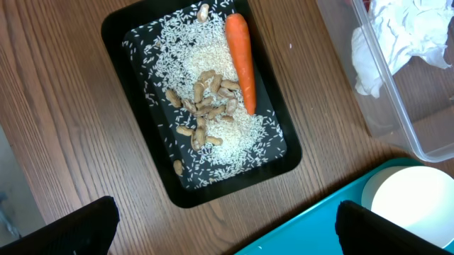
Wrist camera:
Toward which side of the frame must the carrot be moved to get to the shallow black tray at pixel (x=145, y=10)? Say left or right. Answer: left
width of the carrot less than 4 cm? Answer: yes
